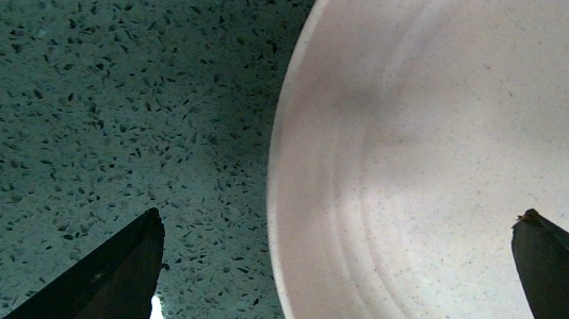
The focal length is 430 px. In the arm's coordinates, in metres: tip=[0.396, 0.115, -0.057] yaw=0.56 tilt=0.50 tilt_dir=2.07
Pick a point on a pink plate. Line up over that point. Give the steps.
Pink plate: pixel (471, 139)
Spot straight below the gripper: (323, 202)
Offset right in the image: about 0.048 m
Offset up in the image: about 0.020 m
Image right, in the arm's axes = (cos(yaw), sin(yaw)) = (cos(0.56), sin(0.56)) = (0.847, 0.531)
Image up, in the arm's axes = (-sin(yaw), cos(yaw)) = (-0.531, 0.847)
Move = offset right * image right + offset up * image up = 0.048 * (0.847, 0.531) + 0.020 * (-0.531, 0.847) = (0.030, 0.042) m
Goal = tip + move = (0.396, 0.115) + (0.030, 0.042) = (0.426, 0.157) m
Length of the move = sqrt(0.030^2 + 0.042^2) = 0.052 m
Lined up to begin with (within 0.02 m)? 0.052 >= 0.02, so no
